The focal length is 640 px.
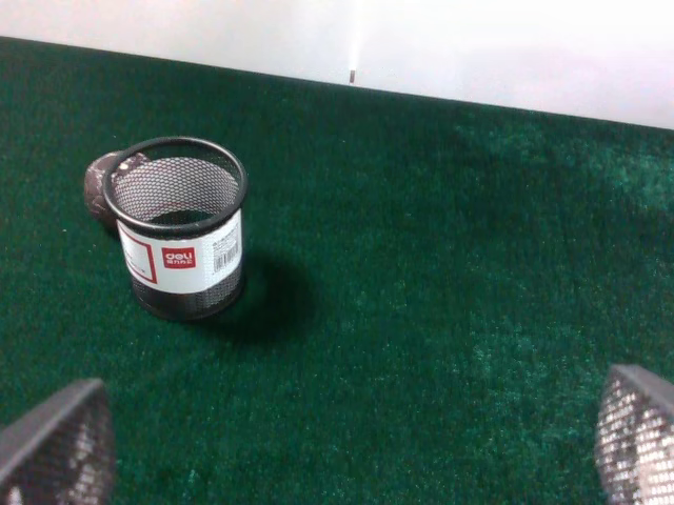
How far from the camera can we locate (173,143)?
43.2 cm

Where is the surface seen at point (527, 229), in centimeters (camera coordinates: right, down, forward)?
(15.9, -1.9, 54.4)

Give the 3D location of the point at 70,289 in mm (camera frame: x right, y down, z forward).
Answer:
(-190, 26, 456)

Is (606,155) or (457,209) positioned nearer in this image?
(457,209)

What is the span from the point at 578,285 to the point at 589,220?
0.081 meters

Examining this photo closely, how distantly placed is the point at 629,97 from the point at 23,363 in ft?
1.948

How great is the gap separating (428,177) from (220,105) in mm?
212

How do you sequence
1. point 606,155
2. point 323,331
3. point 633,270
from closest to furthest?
point 323,331 → point 633,270 → point 606,155

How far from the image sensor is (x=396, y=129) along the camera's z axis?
0.622 metres

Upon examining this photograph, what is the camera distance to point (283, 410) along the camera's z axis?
40.7 cm

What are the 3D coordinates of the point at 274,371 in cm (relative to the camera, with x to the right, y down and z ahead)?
(-4.3, 7.9, 42.6)

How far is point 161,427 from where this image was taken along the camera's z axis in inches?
15.42

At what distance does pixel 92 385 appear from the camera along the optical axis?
0.340ft

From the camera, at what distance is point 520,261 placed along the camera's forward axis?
51.7 centimetres

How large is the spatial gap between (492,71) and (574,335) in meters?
0.298

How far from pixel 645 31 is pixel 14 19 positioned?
2.016 feet

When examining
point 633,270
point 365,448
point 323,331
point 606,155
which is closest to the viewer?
point 365,448

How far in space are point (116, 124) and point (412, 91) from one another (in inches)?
11.61

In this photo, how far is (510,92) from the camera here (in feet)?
2.165

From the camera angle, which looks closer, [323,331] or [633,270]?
[323,331]

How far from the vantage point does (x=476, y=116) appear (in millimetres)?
650

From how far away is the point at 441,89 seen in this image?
0.665 meters

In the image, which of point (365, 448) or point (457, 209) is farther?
point (457, 209)
